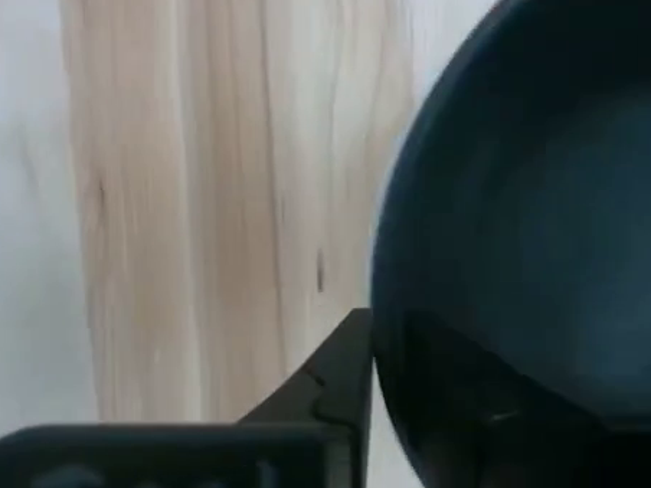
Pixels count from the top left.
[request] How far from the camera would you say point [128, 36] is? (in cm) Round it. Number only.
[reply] 18
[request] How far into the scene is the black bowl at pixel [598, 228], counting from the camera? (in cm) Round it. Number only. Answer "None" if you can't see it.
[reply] 12
